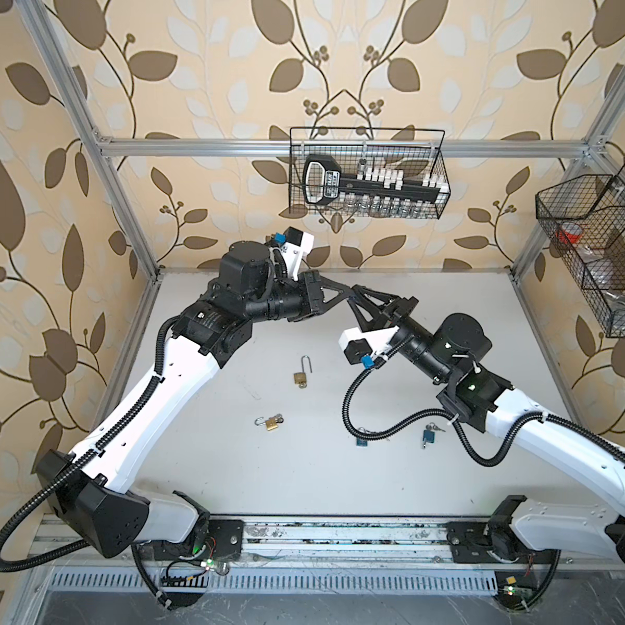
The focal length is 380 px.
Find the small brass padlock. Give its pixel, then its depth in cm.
(271, 423), 90.6 cm
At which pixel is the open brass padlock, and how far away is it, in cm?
(300, 378), 98.4 cm
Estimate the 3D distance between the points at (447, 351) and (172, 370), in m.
0.364
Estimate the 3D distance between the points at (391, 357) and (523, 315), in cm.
76.1
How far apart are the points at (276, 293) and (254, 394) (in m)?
0.467
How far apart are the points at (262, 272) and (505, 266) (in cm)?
102.1
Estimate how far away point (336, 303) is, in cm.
62.6
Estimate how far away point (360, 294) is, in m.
0.642
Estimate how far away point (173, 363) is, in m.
0.465
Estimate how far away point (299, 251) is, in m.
0.613
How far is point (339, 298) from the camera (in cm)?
63.1
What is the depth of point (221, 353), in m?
0.498
